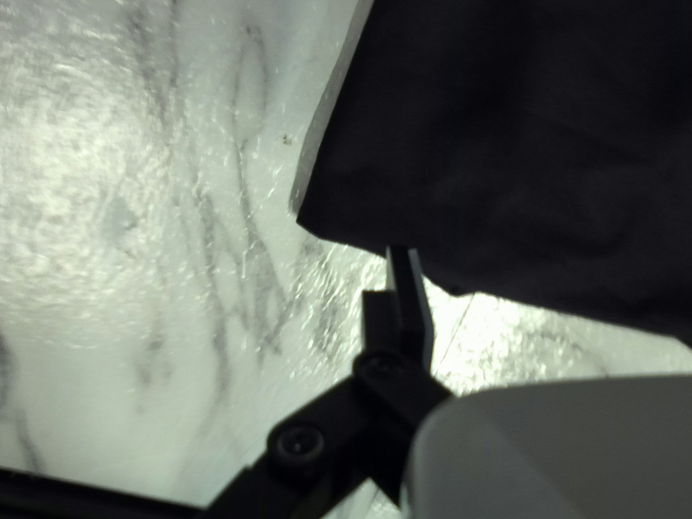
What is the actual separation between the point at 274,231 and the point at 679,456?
0.626 feet

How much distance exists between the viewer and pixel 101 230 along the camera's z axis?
0.230 meters

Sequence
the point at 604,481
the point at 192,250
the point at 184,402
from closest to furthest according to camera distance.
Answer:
1. the point at 604,481
2. the point at 192,250
3. the point at 184,402

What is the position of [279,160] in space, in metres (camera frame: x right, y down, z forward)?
(-0.029, -0.043, 0.227)

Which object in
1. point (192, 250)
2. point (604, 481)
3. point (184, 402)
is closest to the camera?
point (604, 481)

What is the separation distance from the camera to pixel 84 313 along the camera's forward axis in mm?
242

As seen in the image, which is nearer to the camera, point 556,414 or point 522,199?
point 556,414

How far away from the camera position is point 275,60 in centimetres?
21.3

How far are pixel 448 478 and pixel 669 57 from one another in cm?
22.1

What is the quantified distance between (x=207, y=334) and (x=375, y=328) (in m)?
0.153

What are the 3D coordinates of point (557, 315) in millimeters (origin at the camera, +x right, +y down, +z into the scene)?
(108, 29, 266)

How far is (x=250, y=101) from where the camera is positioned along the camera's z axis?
21.8 centimetres

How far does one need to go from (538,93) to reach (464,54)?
3.5cm

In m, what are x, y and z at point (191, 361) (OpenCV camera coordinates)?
(-0.077, 0.051, 0.256)

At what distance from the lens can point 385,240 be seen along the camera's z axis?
8.60 inches

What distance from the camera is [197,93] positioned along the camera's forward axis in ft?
0.704

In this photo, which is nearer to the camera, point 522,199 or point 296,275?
point 522,199

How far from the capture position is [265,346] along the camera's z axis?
257 mm

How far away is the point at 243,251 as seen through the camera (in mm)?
239

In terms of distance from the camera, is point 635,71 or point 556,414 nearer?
point 556,414

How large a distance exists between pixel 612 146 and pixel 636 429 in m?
0.181

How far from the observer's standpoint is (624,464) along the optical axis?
6.5 centimetres

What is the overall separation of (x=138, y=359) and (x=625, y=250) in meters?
0.235
